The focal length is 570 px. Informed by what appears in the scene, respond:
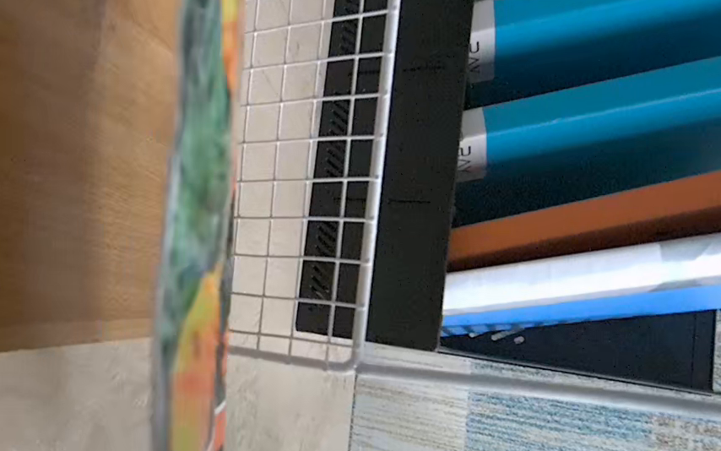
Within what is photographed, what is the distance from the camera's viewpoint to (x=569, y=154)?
1.427 ft

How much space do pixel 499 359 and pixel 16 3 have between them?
0.539 metres

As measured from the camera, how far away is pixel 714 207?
380 millimetres

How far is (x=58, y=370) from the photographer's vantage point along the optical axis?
15.7 cm

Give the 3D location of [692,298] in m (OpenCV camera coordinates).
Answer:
(0.200, 0.047, 0.442)

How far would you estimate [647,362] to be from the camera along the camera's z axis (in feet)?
1.871

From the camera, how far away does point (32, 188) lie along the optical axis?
129 millimetres

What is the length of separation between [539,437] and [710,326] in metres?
0.162

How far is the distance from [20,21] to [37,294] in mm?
65

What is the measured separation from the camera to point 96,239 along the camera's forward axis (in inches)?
6.12

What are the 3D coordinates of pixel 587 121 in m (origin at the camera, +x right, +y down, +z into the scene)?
(0.129, -0.058, 0.413)

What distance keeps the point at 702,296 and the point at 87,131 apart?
15.74 inches

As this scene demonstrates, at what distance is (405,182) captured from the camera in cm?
41.0

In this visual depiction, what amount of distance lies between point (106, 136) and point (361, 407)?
21.11 inches

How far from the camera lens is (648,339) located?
57.7 cm

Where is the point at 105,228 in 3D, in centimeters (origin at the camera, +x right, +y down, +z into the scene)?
(-7.7, 0.0, 16.0)

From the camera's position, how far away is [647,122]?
0.419 m

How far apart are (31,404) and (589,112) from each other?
0.366 meters
